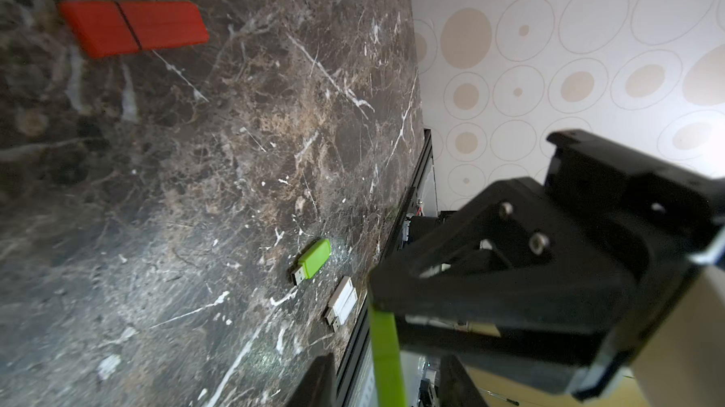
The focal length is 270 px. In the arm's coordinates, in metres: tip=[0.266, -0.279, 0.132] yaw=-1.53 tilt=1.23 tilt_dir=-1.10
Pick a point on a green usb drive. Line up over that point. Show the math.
Green usb drive: at (393, 393)
Going straight down, the gripper lands at: (163, 315)
Offset right in the picture ≈ -0.016 m, after correcting for the viewing angle (in raw pixels, the point is right of the landing spot)
Offset up in the picture ≈ 0.005 m, after correcting for the viewing angle (in raw pixels, the point is below the landing spot)
Picture right, in the arm's axes = (cos(yaw), sin(yaw)) = (cos(-1.53), sin(-1.53)) = (0.041, -0.999)
Picture up, in the arm's axes = (-sin(yaw), cos(yaw)) = (0.999, 0.041)
Move = offset right × picture right + offset up × picture up = -0.016 × (0.041, -0.999) + 0.005 × (0.999, 0.041) = (0.004, 0.016) m
Goal = tip + move = (0.266, -0.279) + (0.004, 0.016) = (0.270, -0.263) m
Distance to move = √(0.004² + 0.016²) = 0.016 m
Already lined up (within 0.02 m)? 0.016 < 0.02, so yes
